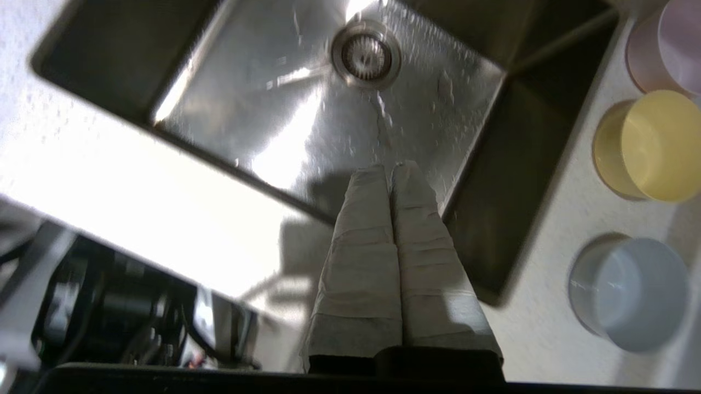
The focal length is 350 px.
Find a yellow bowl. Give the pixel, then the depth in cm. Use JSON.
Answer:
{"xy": [652, 144], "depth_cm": 40.8}

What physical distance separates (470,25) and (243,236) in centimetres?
50.9

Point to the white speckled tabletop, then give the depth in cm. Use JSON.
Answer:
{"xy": [553, 263], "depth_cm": 39.6}

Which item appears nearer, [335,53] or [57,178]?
[57,178]

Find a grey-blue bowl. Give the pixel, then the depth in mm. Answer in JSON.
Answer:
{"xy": [630, 292], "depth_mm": 403}

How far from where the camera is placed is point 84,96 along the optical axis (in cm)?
31.9

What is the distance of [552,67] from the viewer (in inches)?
20.46

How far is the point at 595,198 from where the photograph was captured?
410 mm

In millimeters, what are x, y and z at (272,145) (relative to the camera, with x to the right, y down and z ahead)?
(-127, -85, 561)

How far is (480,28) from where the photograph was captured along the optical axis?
0.58 meters

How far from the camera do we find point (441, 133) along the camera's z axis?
0.61 m

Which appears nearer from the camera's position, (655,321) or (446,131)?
(655,321)

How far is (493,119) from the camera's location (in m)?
0.62

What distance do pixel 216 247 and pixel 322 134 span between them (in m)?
0.30

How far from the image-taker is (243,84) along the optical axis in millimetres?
559

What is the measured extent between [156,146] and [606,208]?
1.601 feet

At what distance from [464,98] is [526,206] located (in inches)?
10.75

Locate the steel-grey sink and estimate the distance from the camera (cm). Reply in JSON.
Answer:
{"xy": [306, 103], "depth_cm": 57.6}

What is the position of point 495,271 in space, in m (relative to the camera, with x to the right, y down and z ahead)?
(0.169, 0.086, 0.417)

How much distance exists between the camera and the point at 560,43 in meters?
0.51

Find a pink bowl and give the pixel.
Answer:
(665, 50)

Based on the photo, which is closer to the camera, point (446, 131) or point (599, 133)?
point (599, 133)
